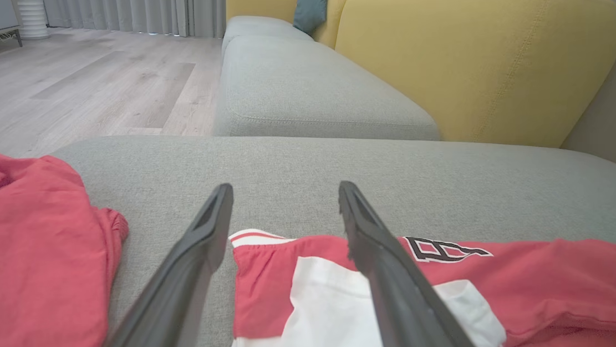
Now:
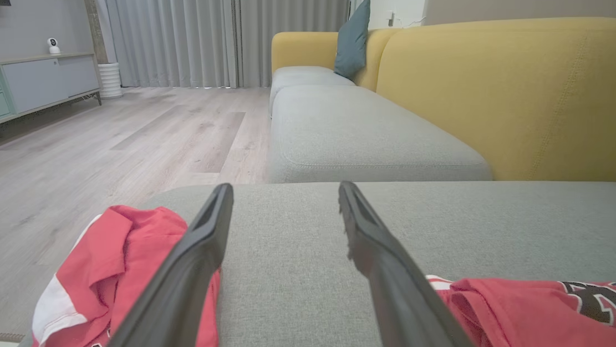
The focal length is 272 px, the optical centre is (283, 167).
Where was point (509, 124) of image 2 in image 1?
[461, 86]
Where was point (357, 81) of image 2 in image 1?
[316, 37]
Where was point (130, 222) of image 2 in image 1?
[0, 175]
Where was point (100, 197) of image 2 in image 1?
[16, 153]
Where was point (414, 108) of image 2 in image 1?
[371, 68]
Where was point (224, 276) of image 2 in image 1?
[132, 243]
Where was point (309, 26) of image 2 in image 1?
out of view
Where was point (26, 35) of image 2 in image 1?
out of view
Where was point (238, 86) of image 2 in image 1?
[188, 35]
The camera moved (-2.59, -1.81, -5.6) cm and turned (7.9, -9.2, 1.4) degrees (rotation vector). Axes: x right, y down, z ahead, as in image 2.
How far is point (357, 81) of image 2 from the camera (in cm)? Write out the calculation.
Same point in image 1: (316, 37)
Lens distortion: small
With the camera's turn undone = (316, 37) rotated by (-7.9, 9.2, -1.4) degrees = (356, 76)
Shift in y = 76 - 81 = -5 px, too small to triangulate
Depth ≈ 190.7 cm
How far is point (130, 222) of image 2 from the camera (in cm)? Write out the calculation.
Same point in image 1: (0, 175)
Lens distortion: too large to triangulate
Depth ≈ 29.9 cm
